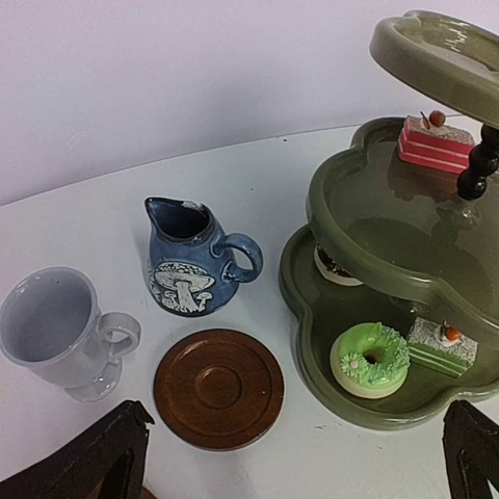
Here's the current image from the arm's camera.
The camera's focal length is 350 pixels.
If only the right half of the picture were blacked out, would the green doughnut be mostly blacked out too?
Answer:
Yes.
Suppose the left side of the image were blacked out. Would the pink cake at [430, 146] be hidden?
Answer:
No.
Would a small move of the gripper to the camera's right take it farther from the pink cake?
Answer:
No.
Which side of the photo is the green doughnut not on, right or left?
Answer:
Left.
